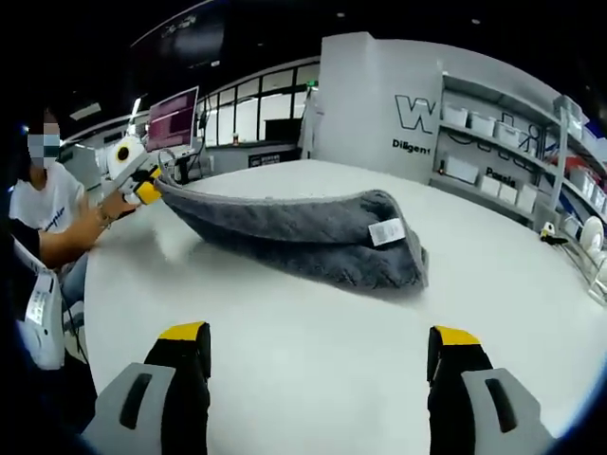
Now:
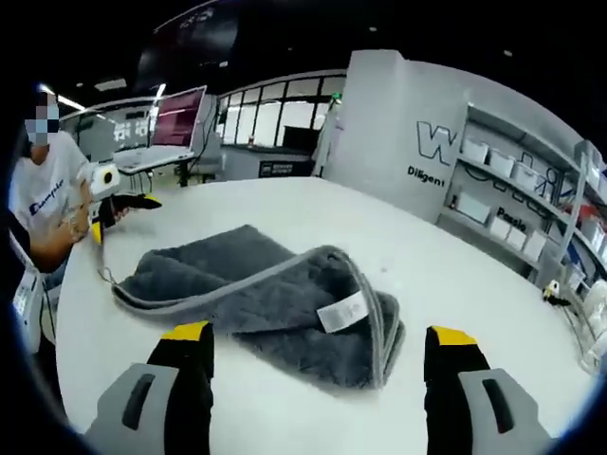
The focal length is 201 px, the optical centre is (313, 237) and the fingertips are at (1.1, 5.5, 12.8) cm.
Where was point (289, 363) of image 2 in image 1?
[344, 277]
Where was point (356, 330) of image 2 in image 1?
[398, 245]
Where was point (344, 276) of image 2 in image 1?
[387, 206]
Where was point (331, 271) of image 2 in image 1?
[378, 204]
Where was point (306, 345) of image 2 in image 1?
[359, 260]
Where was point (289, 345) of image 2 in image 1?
[344, 262]
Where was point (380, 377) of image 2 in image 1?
[425, 277]
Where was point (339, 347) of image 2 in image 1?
[386, 257]
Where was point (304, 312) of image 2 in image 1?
[359, 227]
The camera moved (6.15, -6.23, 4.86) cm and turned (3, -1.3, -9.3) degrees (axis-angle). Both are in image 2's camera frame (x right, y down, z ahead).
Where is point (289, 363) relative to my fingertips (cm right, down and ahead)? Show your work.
Match in image 1: (344, 277)
Lens distortion: too large to triangulate
Depth by eye ≈ 17.8 cm
Right of the camera ≈ -2.5 cm
Down from the camera ≈ 13.1 cm
Offset = (right, down, depth) − fingertips = (-2.5, 13.1, 17.8) − (1.1, 5.5, 12.8) = (-3.6, 7.6, 5.0) cm
Would closing now pinch that exact spot? no
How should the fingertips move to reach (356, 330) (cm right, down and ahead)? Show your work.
Match in image 1: (398, 245)
Lens distortion: too large to triangulate
Depth by eye ≈ 19.8 cm
Right of the camera ≈ 4.6 cm
Down from the camera ≈ 10.1 cm
Offset = (right, down, depth) − fingertips = (4.6, 10.1, 19.8) − (1.1, 5.5, 12.8) = (3.5, 4.6, 7.0) cm
Would closing now pinch that exact spot? no
